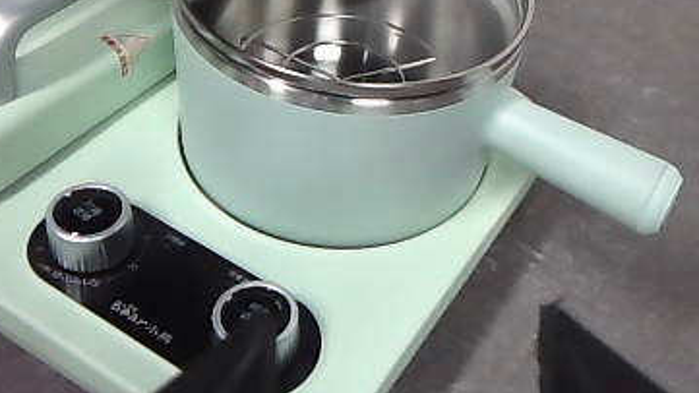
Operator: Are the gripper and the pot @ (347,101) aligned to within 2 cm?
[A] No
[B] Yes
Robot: A
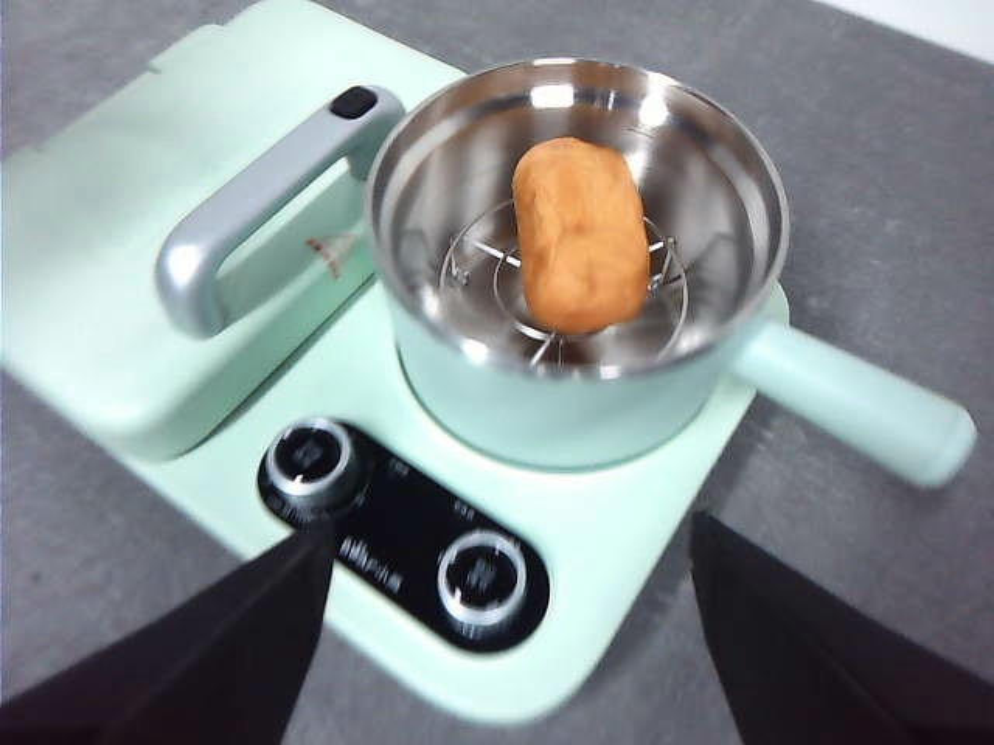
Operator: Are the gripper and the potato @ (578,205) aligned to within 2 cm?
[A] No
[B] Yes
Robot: A
